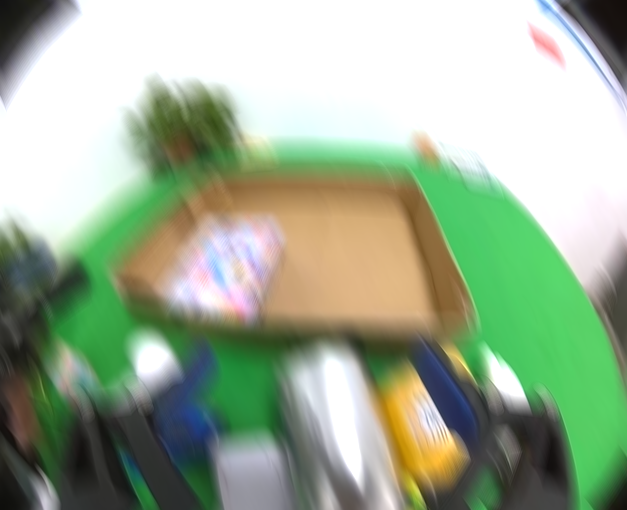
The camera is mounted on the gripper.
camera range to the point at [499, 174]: 73.5 cm.
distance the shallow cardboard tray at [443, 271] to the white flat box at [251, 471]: 30.9 cm.
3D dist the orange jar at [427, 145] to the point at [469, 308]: 74.3 cm.
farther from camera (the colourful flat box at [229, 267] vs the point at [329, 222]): The point at [329, 222].
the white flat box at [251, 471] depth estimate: 14.5 cm.
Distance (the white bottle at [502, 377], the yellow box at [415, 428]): 14.5 cm.
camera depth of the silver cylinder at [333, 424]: 14.6 cm.
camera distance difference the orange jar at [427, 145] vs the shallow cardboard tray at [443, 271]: 42.7 cm.
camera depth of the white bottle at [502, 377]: 18.8 cm.
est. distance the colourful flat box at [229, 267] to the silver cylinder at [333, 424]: 22.7 cm.
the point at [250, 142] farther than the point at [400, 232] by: 48.5 cm.
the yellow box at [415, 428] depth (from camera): 13.8 cm.
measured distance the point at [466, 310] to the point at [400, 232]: 21.8 cm.
